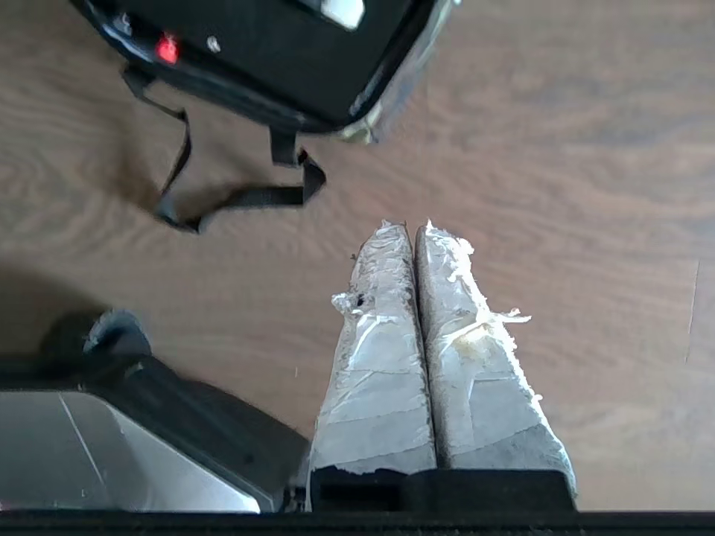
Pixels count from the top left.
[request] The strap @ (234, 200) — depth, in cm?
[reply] 56.6 cm
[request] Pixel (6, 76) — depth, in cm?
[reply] 56.7 cm
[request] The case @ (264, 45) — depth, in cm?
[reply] 40.2 cm
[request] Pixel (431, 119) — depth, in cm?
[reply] 53.8 cm
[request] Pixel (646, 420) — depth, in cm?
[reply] 58.1 cm
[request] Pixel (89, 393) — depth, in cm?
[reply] 34.0 cm
